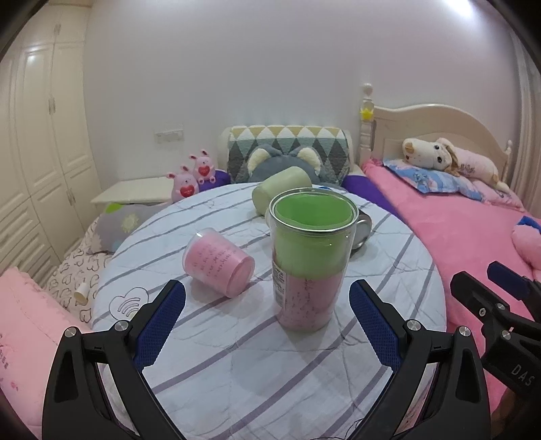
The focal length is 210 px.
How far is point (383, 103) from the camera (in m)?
0.98
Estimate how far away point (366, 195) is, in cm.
80.1
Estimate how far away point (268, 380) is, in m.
0.15
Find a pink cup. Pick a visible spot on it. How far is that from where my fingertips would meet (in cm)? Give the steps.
Where the fingertips would meet: at (265, 276), depth: about 13.1 cm
Pink cup: at (211, 259), depth: about 22.1 cm
Forward = object depth - fingertip depth = 22.1 - 13.1 = 9.0 cm
Right of the fingertips: about -5.9 cm
Down from the fingertips: about 0.5 cm
Distance = sqrt(forward^2 + right^2 + down^2) = sqrt(9.0^2 + (-5.9)^2 + 0.5^2) = 10.8 cm
